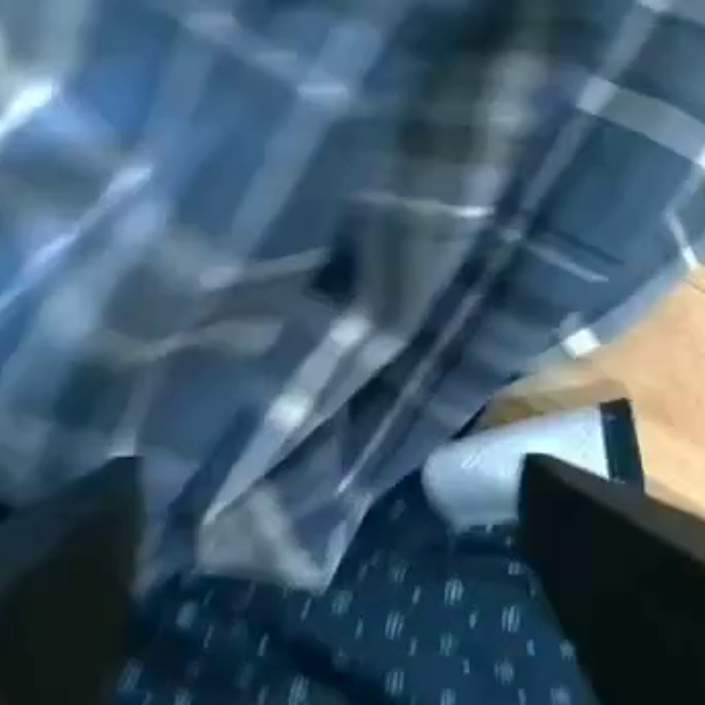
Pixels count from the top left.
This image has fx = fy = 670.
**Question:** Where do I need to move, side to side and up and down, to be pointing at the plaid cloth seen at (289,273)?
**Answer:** The offset is 0.01 metres left and 0.02 metres up.

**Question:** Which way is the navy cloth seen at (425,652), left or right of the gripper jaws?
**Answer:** It's right for the navy cloth seen at (425,652).

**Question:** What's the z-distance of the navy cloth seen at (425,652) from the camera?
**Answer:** It's about 0.18 metres away.

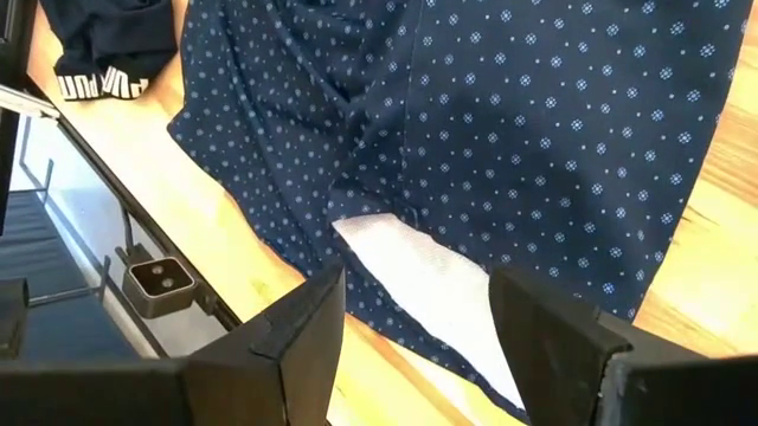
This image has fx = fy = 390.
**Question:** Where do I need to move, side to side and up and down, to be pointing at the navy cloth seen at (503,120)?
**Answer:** The offset is 0.05 metres right and 0.03 metres up.

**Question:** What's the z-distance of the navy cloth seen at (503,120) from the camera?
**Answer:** It's about 0.19 metres away.

